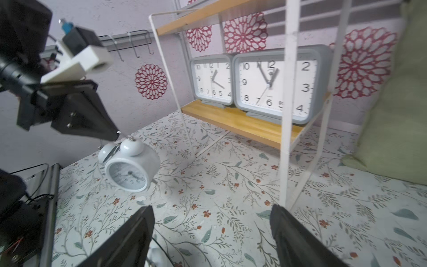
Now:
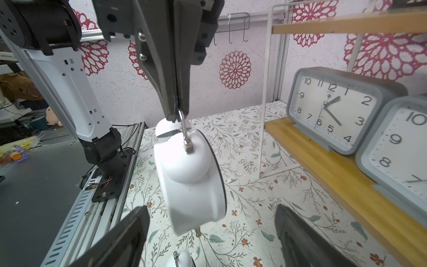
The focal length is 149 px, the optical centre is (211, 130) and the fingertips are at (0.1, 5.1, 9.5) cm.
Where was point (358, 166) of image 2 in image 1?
[237, 107]
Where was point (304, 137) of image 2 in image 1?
[209, 106]
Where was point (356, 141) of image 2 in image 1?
[232, 93]
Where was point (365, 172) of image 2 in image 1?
[241, 108]
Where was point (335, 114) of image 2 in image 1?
[218, 82]
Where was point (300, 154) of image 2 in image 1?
[209, 116]
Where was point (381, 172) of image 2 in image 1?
[247, 105]
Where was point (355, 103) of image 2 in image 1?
[224, 70]
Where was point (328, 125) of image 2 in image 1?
[218, 91]
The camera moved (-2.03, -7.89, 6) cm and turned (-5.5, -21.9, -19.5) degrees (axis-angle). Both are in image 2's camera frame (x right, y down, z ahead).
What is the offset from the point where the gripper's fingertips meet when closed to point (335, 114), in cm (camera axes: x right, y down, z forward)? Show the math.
Match in image 1: (218, 82)
Lens distortion: small, but non-square pixels can throw off triangulation
Depth ≈ 24.2 cm
Right of the camera ≈ 20.0 cm
Down from the camera ≈ -2.5 cm
Offset = (right, down, depth) - fingertips = (20.0, -2.5, 24.2) - (0.1, 5.1, 9.5) = (19.9, -7.6, 14.7) cm
Is that point where the fingertips would close? no
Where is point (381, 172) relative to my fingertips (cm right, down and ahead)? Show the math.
Match in image 1: (247, 105)
Lens distortion: small, but non-square pixels can throw off triangulation
Depth ≈ 18.6 cm
Right of the camera ≈ 21.3 cm
Down from the camera ≈ 4.9 cm
Offset = (right, down, depth) - fingertips = (21.3, 4.9, 18.6) - (0.1, 5.1, 9.5) = (21.2, -0.2, 9.1) cm
Is that point where the fingertips would close? no
